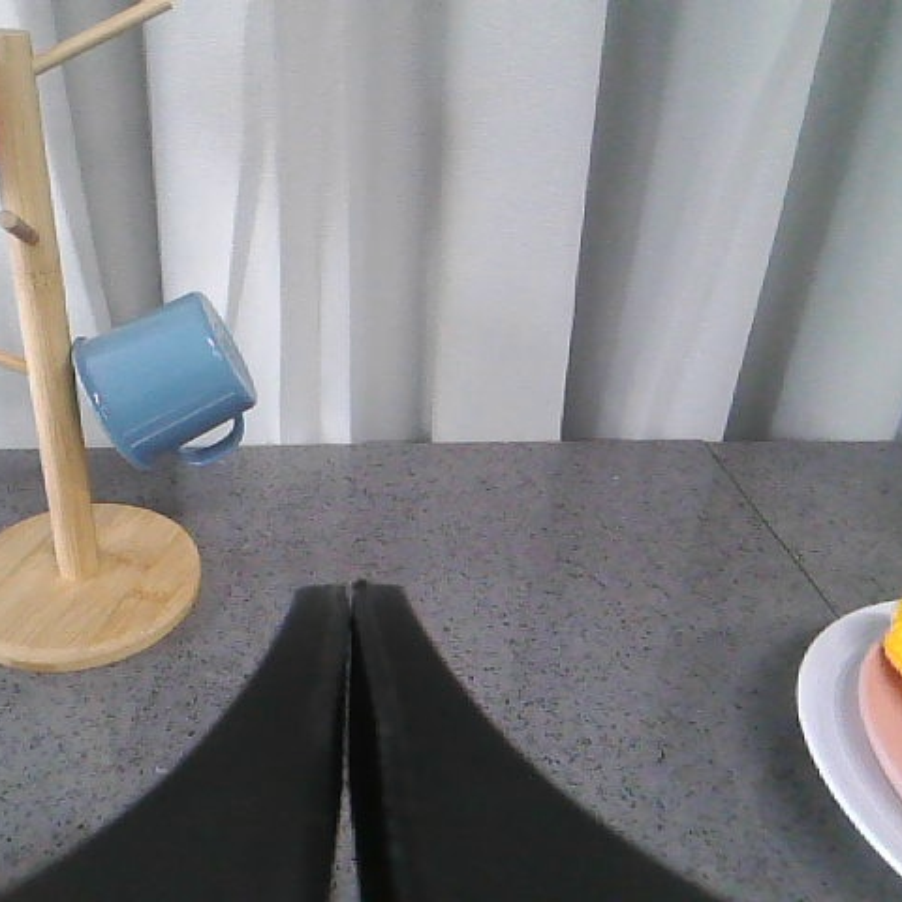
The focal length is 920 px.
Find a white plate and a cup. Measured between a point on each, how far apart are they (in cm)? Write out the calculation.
White plate: at (829, 715), depth ≈ 41.2 cm
Cup: at (166, 376), depth ≈ 44.6 cm
Gap in the image plane ≈ 33.6 cm
Depth gap = 44.6 - 41.2 = 3.4 cm
Straight-line distance = sqrt(gap in the image plane^2 + depth gap^2) = sqrt(33.6^2 + 3.4^2) = 33.8 cm
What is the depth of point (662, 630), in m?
0.507
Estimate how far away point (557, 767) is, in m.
0.427
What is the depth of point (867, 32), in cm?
55.9
